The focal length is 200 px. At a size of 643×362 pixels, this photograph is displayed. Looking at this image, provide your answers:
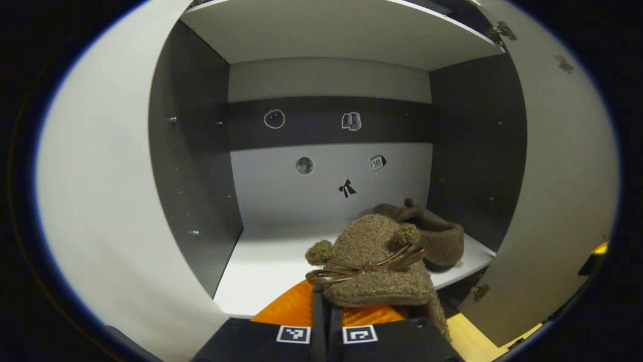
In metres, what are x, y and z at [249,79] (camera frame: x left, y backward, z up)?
(0.163, -0.362, 0.259)

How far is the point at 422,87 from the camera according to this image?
408mm

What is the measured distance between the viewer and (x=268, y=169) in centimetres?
42.2

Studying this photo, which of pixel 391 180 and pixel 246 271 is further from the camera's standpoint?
pixel 391 180

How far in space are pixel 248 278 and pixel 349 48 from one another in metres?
0.524

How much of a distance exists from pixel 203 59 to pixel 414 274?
0.394 m

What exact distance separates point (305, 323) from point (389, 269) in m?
0.061

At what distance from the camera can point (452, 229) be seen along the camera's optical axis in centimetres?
23.7

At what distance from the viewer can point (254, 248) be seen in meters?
0.357

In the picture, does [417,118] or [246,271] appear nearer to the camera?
[246,271]

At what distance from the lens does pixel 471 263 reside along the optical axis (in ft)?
0.797

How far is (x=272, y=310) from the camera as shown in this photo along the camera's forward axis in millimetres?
83

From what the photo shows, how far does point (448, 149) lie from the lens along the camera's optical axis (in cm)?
39.1

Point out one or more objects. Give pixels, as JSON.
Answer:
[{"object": "brown fuzzy shoe", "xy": [373, 260]}]

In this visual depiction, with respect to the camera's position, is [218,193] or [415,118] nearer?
[218,193]

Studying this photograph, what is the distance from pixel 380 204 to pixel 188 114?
0.425 metres

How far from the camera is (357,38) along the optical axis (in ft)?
0.874

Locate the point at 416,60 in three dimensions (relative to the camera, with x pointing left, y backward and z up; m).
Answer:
(-0.221, -0.338, 0.327)
